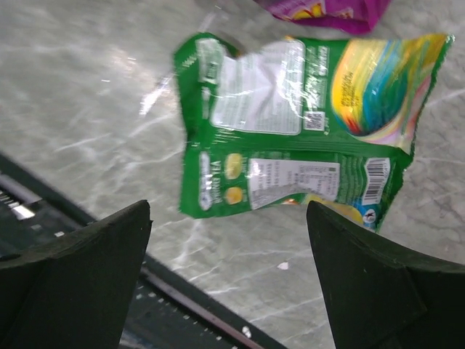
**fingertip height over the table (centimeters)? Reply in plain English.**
To bring its tips level with the table, the hand must descend 7.9 cm.

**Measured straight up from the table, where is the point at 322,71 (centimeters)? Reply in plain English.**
Relative to the table, the height of the point at 322,71 is 2.6 cm.

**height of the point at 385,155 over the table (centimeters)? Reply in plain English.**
Relative to the table, the height of the point at 385,155 is 2.4 cm.

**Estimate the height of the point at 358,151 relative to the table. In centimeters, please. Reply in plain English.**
The point at 358,151 is 2.6 cm above the table.

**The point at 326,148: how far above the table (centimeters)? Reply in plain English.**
Measured up from the table, the point at 326,148 is at 2.9 cm.

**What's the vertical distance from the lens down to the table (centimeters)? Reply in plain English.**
The camera is 21.2 cm above the table.

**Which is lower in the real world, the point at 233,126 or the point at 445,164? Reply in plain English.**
The one that's lower is the point at 445,164.

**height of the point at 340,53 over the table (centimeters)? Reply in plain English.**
The point at 340,53 is 2.5 cm above the table.

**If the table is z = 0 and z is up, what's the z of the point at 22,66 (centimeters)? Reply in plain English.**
Relative to the table, the height of the point at 22,66 is 0.0 cm.

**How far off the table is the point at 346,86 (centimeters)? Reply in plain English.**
Measured up from the table, the point at 346,86 is at 2.8 cm.

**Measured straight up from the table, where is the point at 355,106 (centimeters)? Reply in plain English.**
Relative to the table, the height of the point at 355,106 is 2.9 cm.

